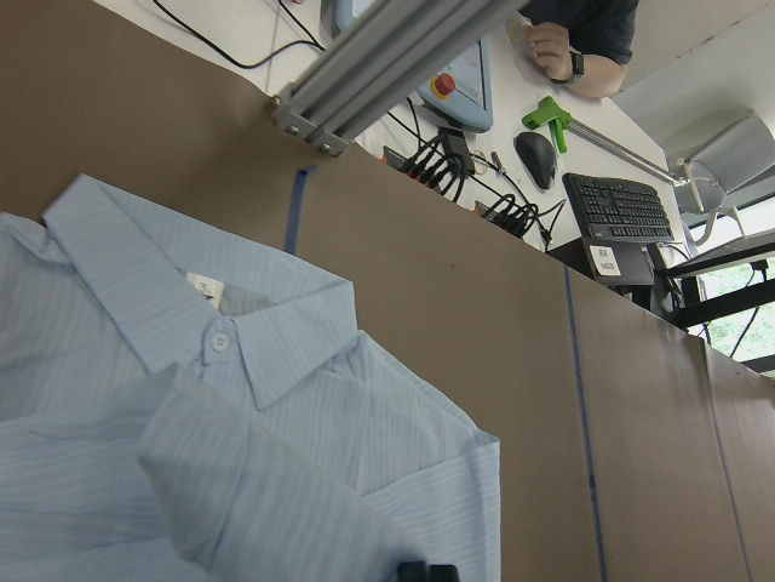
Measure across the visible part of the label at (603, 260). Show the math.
True size: about 5.1 cm
Edge pixels: (599, 246), (609, 276)
Size in pixels = sqrt((609 - 599)^2 + (276 - 246)^2) = 32 px
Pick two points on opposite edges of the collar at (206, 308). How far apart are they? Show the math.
True size: about 18.8 cm
Edge pixels: (66, 254), (331, 357)
Size in pixels = sqrt((331 - 66)^2 + (357 - 254)^2) = 284 px
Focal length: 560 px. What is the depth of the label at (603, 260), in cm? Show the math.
Distance = focal length * true size / size in pixels = 560 * 5.1 / 32 = 89.2 cm
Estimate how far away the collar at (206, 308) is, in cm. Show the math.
Distance = focal length * true size / size in pixels = 560 * 18.8 / 284 = 37.1 cm
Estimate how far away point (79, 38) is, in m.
0.370
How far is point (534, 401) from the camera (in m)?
0.585
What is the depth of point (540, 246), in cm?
91.1
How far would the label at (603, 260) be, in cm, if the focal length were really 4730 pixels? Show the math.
Distance = focal length * true size / size in pixels = 4730 * 5.1 / 32 = 753.8 cm
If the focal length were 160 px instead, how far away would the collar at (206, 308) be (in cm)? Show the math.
Distance = focal length * true size / size in pixels = 160 * 18.8 / 284 = 10.6 cm
